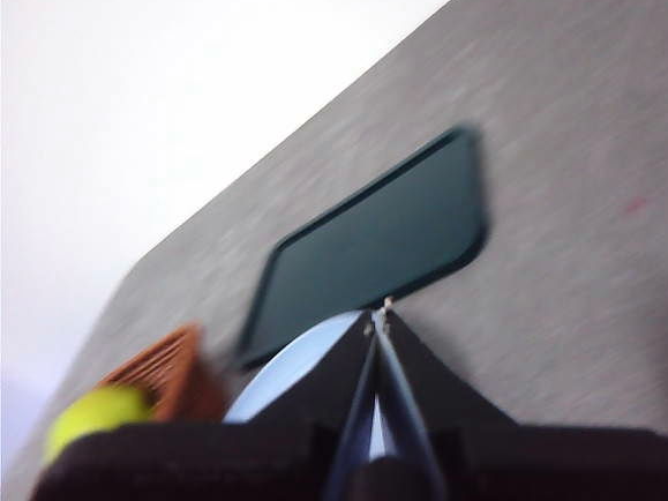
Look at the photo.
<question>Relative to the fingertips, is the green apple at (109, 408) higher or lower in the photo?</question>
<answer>lower</answer>
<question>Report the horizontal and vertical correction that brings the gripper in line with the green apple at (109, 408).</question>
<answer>224 millimeters left / 229 millimeters down</answer>
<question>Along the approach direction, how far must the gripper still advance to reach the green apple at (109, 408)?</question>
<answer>approximately 245 millimeters</answer>
